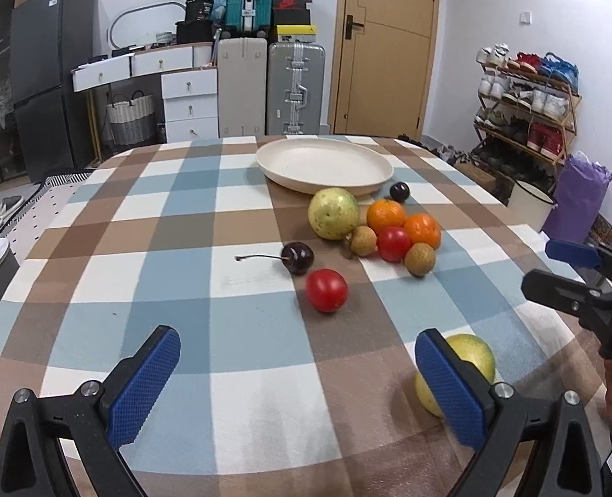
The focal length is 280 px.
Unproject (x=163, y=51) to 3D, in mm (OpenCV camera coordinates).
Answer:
(-840, -1176, 1225)

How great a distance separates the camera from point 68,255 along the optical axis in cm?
22.6

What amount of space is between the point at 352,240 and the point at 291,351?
4.64 inches

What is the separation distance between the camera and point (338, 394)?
154 mm

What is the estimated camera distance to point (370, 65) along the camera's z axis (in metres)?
2.058

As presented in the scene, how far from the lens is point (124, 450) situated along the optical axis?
0.105 meters

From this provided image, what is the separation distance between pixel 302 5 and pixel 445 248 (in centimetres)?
194.9

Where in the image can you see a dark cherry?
(399, 191)

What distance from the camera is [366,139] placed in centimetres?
59.5

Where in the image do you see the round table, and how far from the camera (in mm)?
(195, 234), 272 mm

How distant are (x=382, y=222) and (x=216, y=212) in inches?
7.13

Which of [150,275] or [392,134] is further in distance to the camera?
[392,134]

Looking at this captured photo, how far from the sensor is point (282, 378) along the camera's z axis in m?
0.161

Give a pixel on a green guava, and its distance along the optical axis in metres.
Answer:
[333,214], 0.247 metres

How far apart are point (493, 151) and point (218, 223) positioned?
1934 millimetres

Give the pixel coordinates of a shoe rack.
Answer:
[530, 96]

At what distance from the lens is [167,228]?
0.908 feet

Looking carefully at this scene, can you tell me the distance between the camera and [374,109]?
2323 mm

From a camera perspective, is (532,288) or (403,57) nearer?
(532,288)

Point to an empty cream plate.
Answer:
(324, 165)

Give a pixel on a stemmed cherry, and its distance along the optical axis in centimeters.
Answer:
[297,257], 22.6 centimeters

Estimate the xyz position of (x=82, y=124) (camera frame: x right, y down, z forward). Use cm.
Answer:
(-156.7, -87.3, 138.4)

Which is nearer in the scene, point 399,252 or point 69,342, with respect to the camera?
point 69,342
